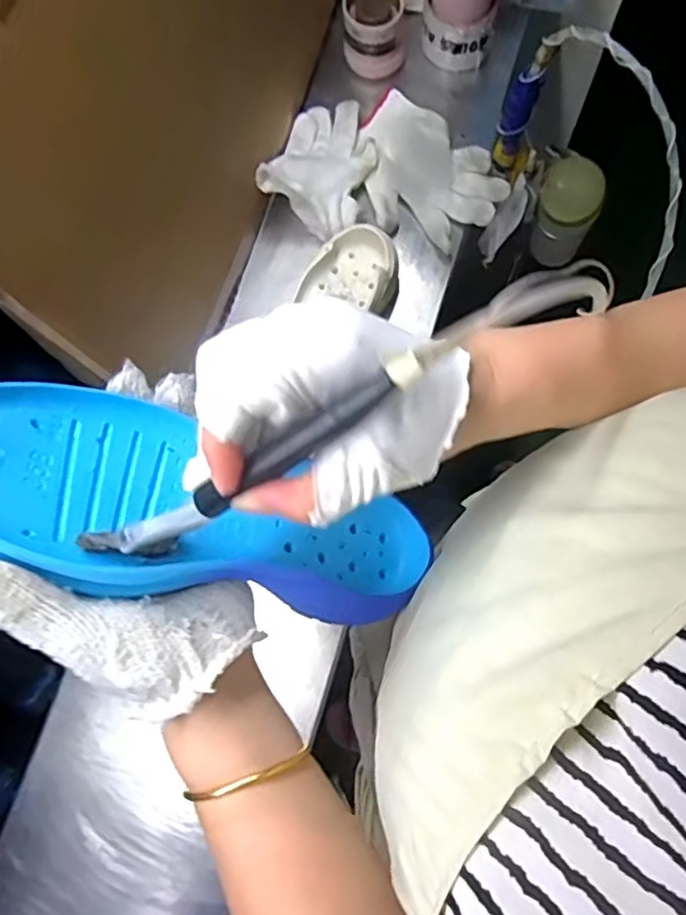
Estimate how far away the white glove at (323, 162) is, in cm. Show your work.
Edges: (351, 100), (269, 195)
True span: about 13.2 cm
Apparent span = sqrt((351 - 269)^2 + (195 - 100)^2) = 125 px
Focal length: about 650 px
Depth = focal length * true span / apparent span = 650 * 13.2 / 125 = 68.6 cm
